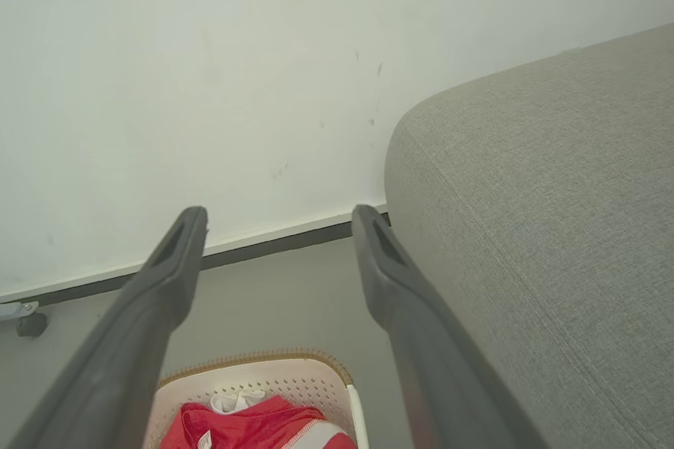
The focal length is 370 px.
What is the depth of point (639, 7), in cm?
59.4
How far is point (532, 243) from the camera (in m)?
0.261
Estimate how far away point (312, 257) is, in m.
0.871
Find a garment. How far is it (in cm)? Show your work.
Pixel: (273, 425)
Endpoints: (173, 422), (329, 422)
Apparent size = 329 − 173 = 156 px
Actual size ≈ 20.9 cm
Depth = focal length × actual size / apparent size = 370 × 20.9 / 156 = 49.6 cm
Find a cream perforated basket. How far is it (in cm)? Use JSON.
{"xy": [300, 375], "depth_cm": 48.4}
